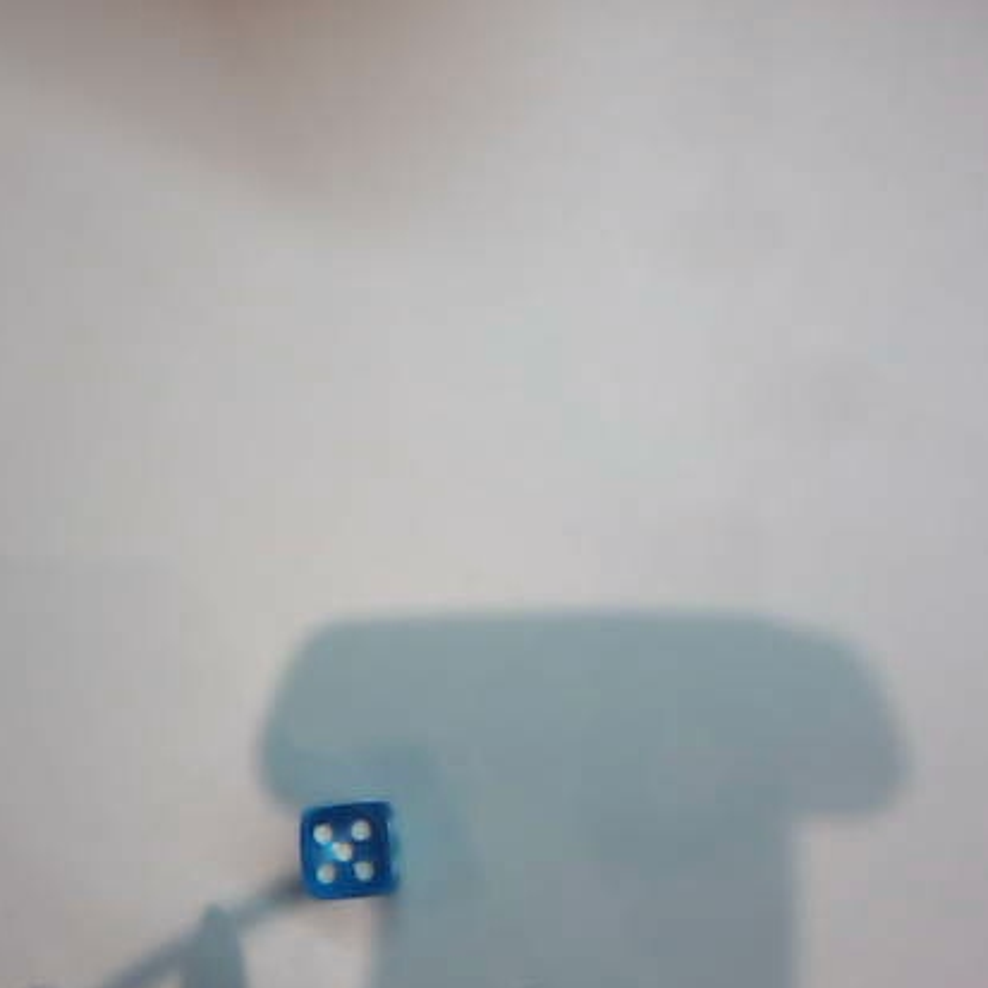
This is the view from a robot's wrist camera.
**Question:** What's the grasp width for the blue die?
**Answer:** 1.1 centimetres

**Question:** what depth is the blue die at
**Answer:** 13.6 centimetres

